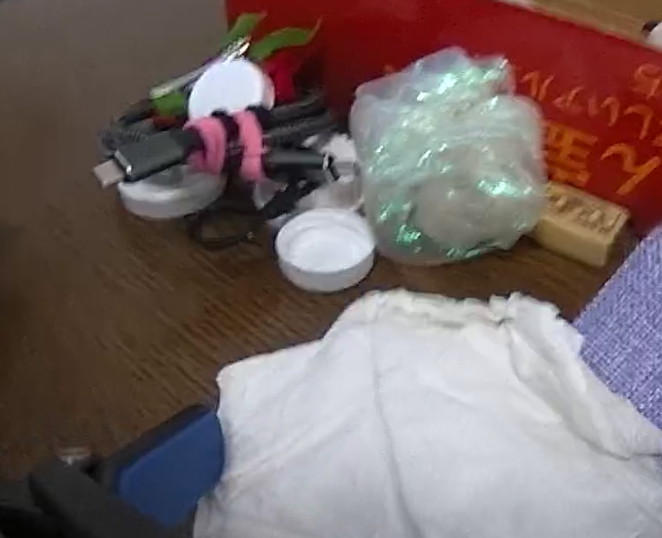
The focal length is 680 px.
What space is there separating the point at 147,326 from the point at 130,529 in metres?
0.128

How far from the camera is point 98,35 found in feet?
1.234

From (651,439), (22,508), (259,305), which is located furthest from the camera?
(259,305)

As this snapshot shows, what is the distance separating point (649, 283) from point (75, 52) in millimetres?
329

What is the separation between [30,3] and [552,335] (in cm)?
45.9

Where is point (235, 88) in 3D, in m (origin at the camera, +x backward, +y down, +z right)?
(-0.227, -0.061, -0.034)

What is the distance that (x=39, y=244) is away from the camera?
0.747ft

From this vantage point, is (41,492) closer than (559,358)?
Yes

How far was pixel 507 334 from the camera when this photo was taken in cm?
14.1

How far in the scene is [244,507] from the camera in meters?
0.127

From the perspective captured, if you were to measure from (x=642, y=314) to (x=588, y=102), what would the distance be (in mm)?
75

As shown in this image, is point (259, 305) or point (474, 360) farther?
point (259, 305)

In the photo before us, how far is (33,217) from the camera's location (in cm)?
24.0

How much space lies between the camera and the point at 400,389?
136mm

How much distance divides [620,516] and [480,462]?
0.029m

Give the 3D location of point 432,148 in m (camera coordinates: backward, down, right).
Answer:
(-0.182, -0.033, 0.027)

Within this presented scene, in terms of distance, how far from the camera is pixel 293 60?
0.823 feet

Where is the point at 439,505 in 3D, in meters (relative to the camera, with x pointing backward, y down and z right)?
(-0.120, 0.044, 0.019)

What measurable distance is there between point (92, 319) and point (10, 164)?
0.373 ft

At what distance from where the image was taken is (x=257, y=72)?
0.228m

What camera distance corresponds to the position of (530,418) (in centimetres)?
12.9

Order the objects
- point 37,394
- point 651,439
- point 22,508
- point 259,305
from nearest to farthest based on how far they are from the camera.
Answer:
point 22,508
point 651,439
point 37,394
point 259,305

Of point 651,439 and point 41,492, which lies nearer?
point 41,492
